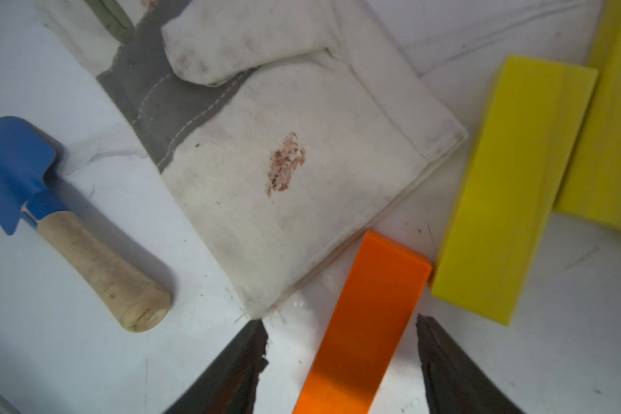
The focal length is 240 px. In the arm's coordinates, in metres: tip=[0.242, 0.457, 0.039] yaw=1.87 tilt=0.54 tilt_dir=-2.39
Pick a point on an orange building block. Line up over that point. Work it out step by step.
Orange building block: pixel (367, 319)
Going straight down, the gripper lands at: (346, 321)
Error right in the image ≈ 0.009 m
Error up in the image ≈ 0.001 m
Image right, in the arm's axes = (cos(yaw), sin(yaw)) = (cos(1.87), sin(1.87)) = (-0.295, 0.956)
Image up, in the arm's axes = (-sin(yaw), cos(yaw)) = (-0.956, -0.295)
Move = error right × image right + error up × image up = 0.009 × (-0.295, 0.956) + 0.001 × (-0.956, -0.295) = (-0.004, 0.008) m
Goal = tip + move = (0.242, 0.457) + (-0.004, 0.008) = (0.238, 0.465) m
Length of the move = √((-0.004)² + 0.008²) = 0.009 m
Lined up already (within 0.02 m)? 0.009 < 0.02, so yes
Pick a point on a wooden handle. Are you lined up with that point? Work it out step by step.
Wooden handle: pixel (100, 271)
Going straight down, the gripper lands at: (346, 321)
Error right in the image ≈ -0.141 m
Error up in the image ≈ 0.011 m
Image right, in the arm's axes = (cos(yaw), sin(yaw)) = (cos(1.87), sin(1.87)) = (-0.295, 0.956)
Image up, in the arm's axes = (-sin(yaw), cos(yaw)) = (-0.956, -0.295)
Move = error right × image right + error up × image up = -0.141 × (-0.295, 0.956) + 0.011 × (-0.956, -0.295) = (0.031, -0.138) m
Goal = tip + move = (0.242, 0.457) + (0.031, -0.138) = (0.273, 0.319) m
Length of the move = √(0.031² + (-0.138)²) = 0.141 m
Lined up (within 0.02 m)? 0.141 ≥ 0.02, so no
